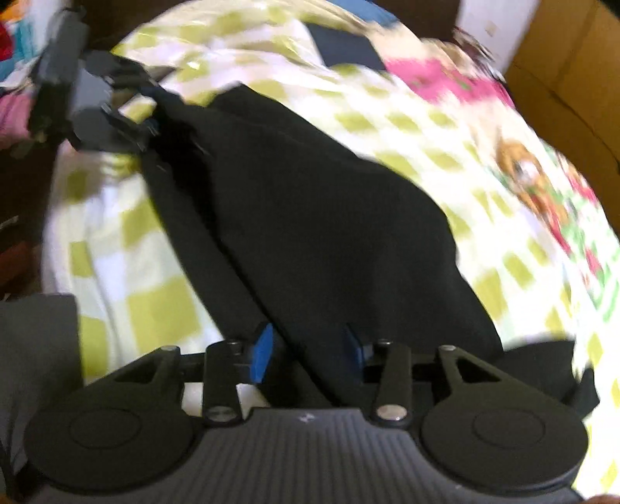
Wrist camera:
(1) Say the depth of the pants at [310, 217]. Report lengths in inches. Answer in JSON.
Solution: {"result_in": 9.2}
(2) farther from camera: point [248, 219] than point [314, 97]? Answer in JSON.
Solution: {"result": false}
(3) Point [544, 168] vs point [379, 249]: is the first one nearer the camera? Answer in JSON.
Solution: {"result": false}
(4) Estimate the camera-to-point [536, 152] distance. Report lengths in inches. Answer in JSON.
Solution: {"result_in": 24.4}
